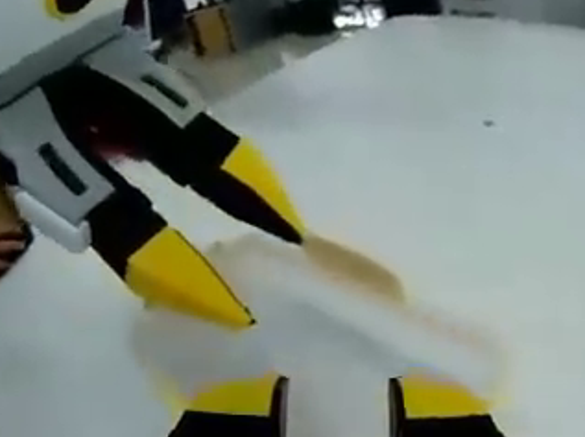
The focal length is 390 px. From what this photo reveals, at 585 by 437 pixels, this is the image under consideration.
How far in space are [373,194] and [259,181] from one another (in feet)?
0.673

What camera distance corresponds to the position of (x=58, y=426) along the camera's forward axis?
234mm

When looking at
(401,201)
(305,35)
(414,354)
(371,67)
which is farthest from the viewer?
(305,35)

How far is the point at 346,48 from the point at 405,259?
68.1cm

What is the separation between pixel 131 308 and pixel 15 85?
245 millimetres

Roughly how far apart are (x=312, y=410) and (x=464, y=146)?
301mm

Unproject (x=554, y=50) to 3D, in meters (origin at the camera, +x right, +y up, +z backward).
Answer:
(0.471, 0.308, -0.546)

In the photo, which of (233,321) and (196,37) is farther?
(196,37)

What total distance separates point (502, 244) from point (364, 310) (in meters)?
0.115

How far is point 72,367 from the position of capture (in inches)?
11.03

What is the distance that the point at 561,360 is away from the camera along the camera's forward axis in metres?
0.175

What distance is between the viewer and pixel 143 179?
21.03 inches

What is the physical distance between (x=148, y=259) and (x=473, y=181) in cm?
29.4

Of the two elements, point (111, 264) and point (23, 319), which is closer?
point (111, 264)

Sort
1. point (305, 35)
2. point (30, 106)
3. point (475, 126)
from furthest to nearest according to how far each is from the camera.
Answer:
point (305, 35)
point (475, 126)
point (30, 106)

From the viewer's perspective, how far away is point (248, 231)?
1.188 feet

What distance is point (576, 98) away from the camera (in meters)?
0.392

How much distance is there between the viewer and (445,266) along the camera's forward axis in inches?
10.31

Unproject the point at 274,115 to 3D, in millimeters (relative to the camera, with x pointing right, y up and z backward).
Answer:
(-30, 158, -584)

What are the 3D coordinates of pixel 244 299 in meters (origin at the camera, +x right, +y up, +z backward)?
(-0.037, -0.062, -0.294)

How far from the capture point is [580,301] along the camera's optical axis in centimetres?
19.9

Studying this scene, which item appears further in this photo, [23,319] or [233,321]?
[23,319]

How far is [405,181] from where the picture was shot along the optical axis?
1.161ft
